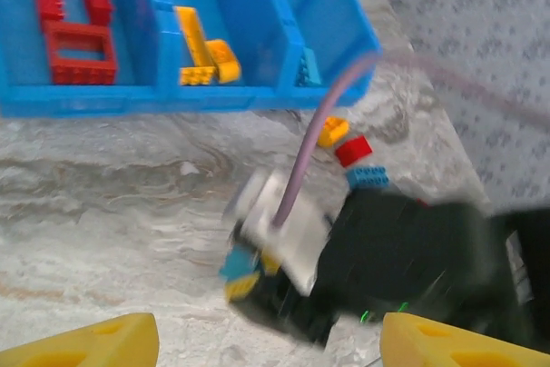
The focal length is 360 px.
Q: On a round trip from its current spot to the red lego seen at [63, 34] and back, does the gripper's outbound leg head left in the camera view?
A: Yes.
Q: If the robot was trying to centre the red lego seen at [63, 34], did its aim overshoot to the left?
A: No.
